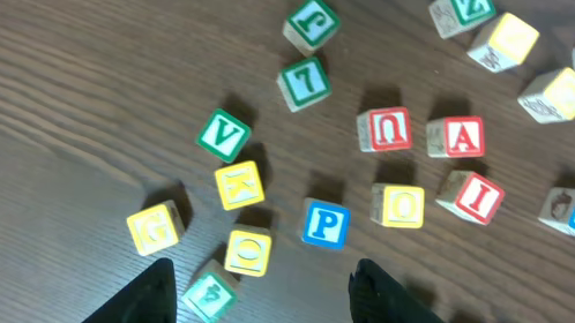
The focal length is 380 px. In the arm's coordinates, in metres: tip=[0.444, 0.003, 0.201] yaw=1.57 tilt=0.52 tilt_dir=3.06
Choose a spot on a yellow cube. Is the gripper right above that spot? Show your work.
Yellow cube: pixel (237, 178)
Where the gripper would land: (247, 208)
Error right in the image ≈ -0.007 m
Error up in the image ≈ 0.022 m
Image right, in the arm's axes = (cos(yaw), sin(yaw)) = (cos(1.57), sin(1.57)) = (0.001, 1.000)
Image up, in the arm's axes = (-sin(yaw), cos(yaw)) = (-1.000, 0.001)
Move = error right × image right + error up × image up = -0.007 × (0.001, 1.000) + 0.022 × (-1.000, 0.001) = (-0.022, -0.007) m
Target = tip + move = (0.444, 0.003) + (-0.022, -0.007) = (0.422, -0.004) m
Length of the move = √((-0.022)² + (-0.007)²) = 0.023 m
Lined up (within 0.02 m)? 0.023 ≥ 0.02, so no
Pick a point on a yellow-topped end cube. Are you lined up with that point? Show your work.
Yellow-topped end cube: pixel (249, 243)
Where the gripper would land: (247, 208)
Error right in the image ≈ 0.003 m
Error up in the image ≈ -0.025 m
Image right, in the arm's axes = (cos(yaw), sin(yaw)) = (cos(1.57), sin(1.57)) = (0.001, 1.000)
Image up, in the arm's axes = (-sin(yaw), cos(yaw)) = (-1.000, 0.001)
Move = error right × image right + error up × image up = 0.003 × (0.001, 1.000) + (-0.025) × (-1.000, 0.001) = (0.025, 0.003) m
Target = tip + move = (0.444, 0.003) + (0.025, 0.003) = (0.469, 0.006) m
Length of the move = √(0.025² + 0.003²) = 0.025 m
Lined up (within 0.02 m)? 0.025 ≥ 0.02, so no
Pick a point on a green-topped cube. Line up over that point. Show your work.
Green-topped cube: pixel (313, 22)
Where the gripper would land: (247, 208)
Error right in the image ≈ 0.047 m
Error up in the image ≈ 0.138 m
Image right, in the arm's axes = (cos(yaw), sin(yaw)) = (cos(1.57), sin(1.57)) = (0.001, 1.000)
Image up, in the arm's axes = (-sin(yaw), cos(yaw)) = (-1.000, 0.001)
Move = error right × image right + error up × image up = 0.047 × (0.001, 1.000) + 0.138 × (-1.000, 0.001) = (-0.138, 0.047) m
Target = tip + move = (0.444, 0.003) + (-0.138, 0.047) = (0.306, 0.050) m
Length of the move = √((-0.138)² + 0.047²) = 0.146 m
Lined up to begin with (within 0.02 m)? 0.146 ≥ 0.02, so no
